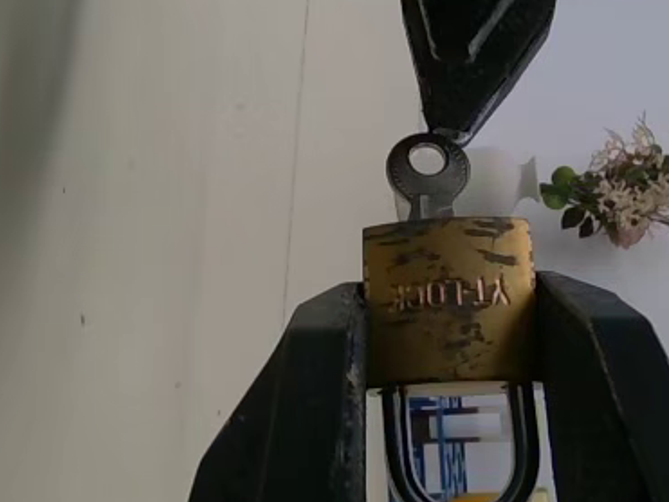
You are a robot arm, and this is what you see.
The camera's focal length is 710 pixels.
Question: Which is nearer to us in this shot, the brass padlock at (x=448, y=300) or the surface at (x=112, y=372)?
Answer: the brass padlock at (x=448, y=300)

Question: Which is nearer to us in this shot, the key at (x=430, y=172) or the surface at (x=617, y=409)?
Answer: the surface at (x=617, y=409)

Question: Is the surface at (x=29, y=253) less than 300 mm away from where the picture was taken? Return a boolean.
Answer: true

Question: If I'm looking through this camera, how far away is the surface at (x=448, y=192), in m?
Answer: approx. 0.110 m

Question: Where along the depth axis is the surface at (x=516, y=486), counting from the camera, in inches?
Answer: approx. 3.7 in

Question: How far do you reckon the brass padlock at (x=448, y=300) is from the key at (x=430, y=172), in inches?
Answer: approx. 0.9 in

